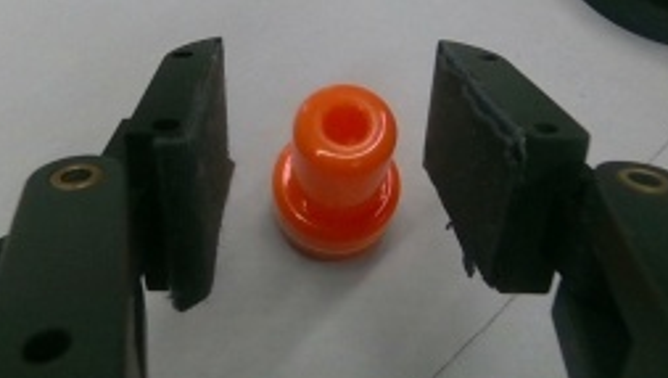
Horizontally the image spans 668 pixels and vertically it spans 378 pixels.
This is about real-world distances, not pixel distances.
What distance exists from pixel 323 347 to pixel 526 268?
49mm

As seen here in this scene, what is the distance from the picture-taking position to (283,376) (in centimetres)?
11.3

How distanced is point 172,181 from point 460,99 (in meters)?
0.047

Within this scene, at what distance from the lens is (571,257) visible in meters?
0.076

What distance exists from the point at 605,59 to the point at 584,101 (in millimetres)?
15

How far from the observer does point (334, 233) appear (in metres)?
0.113

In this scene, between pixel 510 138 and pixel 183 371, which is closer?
pixel 510 138

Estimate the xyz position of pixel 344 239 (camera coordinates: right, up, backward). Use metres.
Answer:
(0.002, -0.010, -0.114)

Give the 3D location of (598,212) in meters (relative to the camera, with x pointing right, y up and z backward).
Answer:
(0.031, -0.003, -0.070)

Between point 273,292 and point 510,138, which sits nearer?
point 510,138

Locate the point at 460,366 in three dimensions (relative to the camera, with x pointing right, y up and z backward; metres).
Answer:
(0.024, -0.034, -0.116)

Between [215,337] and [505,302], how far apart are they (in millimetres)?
59

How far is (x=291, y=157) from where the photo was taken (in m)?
0.104

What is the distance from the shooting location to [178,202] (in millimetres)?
72

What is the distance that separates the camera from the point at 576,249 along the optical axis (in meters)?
0.074

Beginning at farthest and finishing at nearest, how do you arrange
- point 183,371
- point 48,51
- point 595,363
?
point 48,51 > point 183,371 > point 595,363

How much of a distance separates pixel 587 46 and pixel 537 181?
0.091 m

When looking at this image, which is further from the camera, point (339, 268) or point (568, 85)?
point (568, 85)

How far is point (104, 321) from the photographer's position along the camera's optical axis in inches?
1.96

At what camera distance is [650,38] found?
15.1 centimetres

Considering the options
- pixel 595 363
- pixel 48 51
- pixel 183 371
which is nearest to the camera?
pixel 595 363

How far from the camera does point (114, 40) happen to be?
0.142 meters
